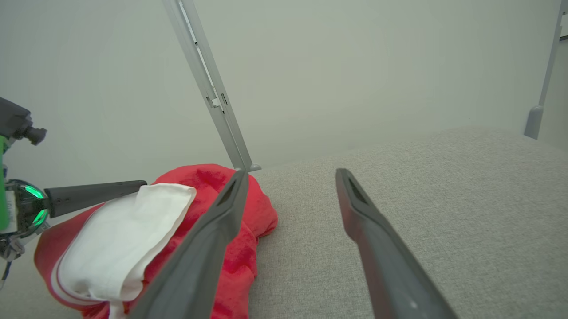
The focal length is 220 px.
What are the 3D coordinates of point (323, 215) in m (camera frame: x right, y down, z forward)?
(0.052, 0.075, 0.289)

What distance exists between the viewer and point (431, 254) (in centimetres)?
20.9

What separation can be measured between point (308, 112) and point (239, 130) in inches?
9.37

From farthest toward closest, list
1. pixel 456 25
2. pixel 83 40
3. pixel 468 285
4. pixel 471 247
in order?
pixel 83 40
pixel 456 25
pixel 471 247
pixel 468 285

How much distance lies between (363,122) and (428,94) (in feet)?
0.670

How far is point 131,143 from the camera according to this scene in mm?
770

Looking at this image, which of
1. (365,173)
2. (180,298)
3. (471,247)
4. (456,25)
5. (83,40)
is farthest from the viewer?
(83,40)

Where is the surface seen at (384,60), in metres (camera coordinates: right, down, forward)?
(0.284, -0.281, 0.620)

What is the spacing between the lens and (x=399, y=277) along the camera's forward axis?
0.060m

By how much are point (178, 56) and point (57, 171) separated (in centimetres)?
71.3

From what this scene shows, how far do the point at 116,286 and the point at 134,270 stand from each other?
0.015m

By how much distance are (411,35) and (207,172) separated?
65.2cm

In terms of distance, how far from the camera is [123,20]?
1.966 ft

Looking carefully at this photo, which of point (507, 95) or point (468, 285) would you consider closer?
point (468, 285)

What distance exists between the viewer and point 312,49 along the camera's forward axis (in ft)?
2.021

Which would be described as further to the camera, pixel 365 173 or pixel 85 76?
pixel 85 76

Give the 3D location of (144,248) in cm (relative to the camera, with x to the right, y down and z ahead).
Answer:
(-11.2, 7.2, 17.1)

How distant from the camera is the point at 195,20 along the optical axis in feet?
1.957

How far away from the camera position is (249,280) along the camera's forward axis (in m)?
0.194

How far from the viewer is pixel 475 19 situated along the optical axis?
0.561 m

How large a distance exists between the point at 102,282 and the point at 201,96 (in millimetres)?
621

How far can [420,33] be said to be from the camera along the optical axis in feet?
1.917
